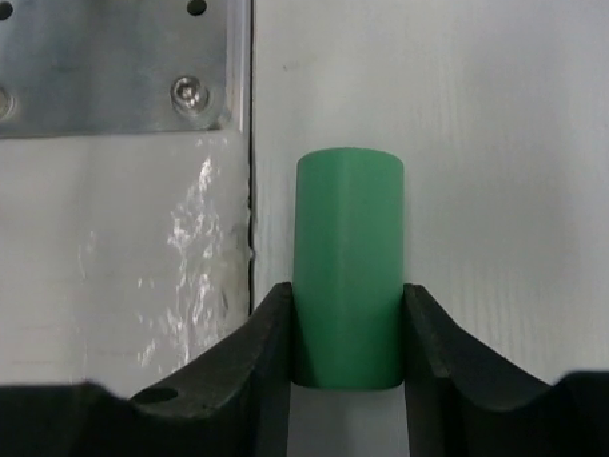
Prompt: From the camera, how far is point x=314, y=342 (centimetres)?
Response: 13.0 cm

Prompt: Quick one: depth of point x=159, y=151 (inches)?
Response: 6.3 in

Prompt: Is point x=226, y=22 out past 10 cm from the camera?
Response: yes

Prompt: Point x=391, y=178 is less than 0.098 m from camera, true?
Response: no

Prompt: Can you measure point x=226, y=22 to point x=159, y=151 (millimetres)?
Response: 46 mm

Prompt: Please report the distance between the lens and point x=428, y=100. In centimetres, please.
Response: 17.2 cm

